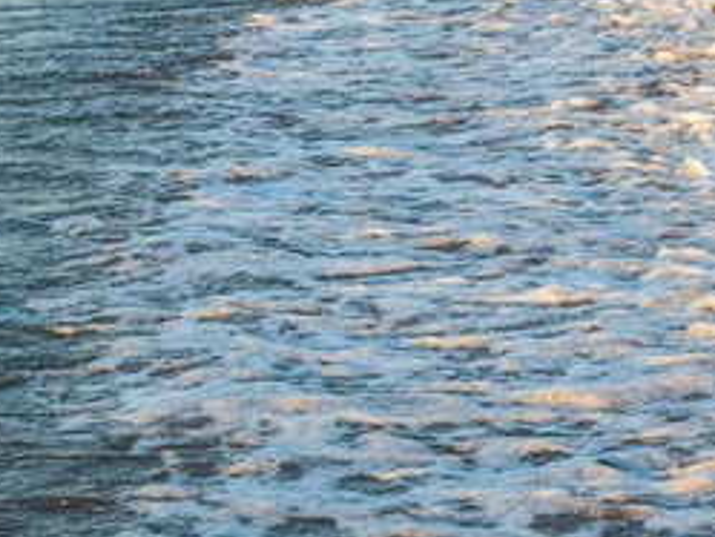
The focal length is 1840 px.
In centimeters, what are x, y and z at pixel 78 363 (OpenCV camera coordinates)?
(-115, 39, 759)

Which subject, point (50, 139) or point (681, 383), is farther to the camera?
point (50, 139)

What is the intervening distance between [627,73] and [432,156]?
6.27ft

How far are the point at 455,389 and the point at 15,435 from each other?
1.73m

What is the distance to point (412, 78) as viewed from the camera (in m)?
11.3

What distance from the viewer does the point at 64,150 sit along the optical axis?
1006cm

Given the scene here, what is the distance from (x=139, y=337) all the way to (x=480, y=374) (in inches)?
58.3

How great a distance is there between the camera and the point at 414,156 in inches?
391

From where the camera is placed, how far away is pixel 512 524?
20.9ft

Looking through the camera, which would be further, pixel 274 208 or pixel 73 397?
pixel 274 208

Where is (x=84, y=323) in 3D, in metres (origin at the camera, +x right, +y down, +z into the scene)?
(-1.18, 0.24, 7.97)

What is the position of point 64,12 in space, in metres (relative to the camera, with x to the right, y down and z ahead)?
(-2.00, -1.75, 12.53)

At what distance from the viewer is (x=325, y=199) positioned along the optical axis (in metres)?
9.38

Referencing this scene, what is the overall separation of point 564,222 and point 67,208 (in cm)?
249

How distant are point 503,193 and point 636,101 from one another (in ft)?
5.63

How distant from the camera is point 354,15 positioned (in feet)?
41.6

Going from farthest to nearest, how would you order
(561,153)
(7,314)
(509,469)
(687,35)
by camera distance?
(687,35) → (561,153) → (7,314) → (509,469)

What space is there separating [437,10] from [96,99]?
9.64ft

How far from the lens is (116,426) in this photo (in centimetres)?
706

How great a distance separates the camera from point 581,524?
20.9 ft

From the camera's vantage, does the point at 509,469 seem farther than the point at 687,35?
No

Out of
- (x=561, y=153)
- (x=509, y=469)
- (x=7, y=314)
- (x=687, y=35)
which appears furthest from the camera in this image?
(x=687, y=35)

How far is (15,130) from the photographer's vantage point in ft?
33.9
